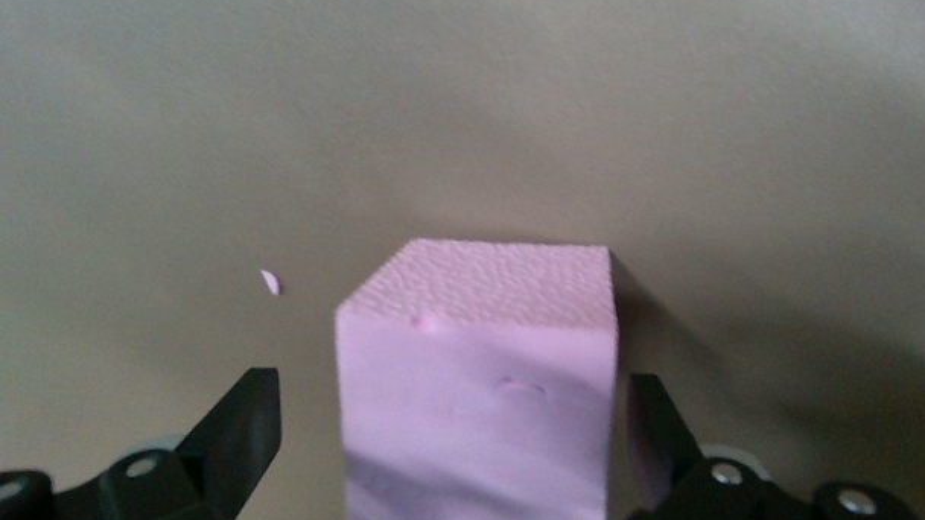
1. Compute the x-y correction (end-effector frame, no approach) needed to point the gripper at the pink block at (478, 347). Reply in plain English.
Relative to where the gripper currently aims, the pink block at (478, 347) lies 0.8 cm to the right and 3.4 cm up.
